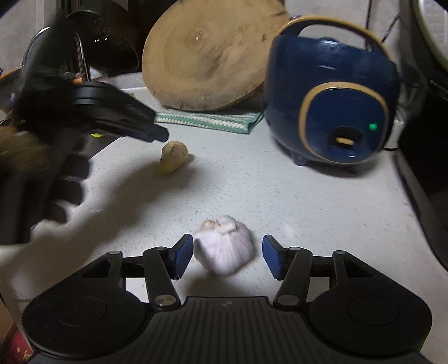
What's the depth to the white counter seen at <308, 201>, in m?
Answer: 0.242 metres
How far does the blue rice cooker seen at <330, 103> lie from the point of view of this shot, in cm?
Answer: 19.8 centimetres
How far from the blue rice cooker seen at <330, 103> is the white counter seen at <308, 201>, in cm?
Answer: 12.0 centimetres
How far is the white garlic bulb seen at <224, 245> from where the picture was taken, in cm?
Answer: 16.0 centimetres
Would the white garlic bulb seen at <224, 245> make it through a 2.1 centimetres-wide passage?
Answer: No
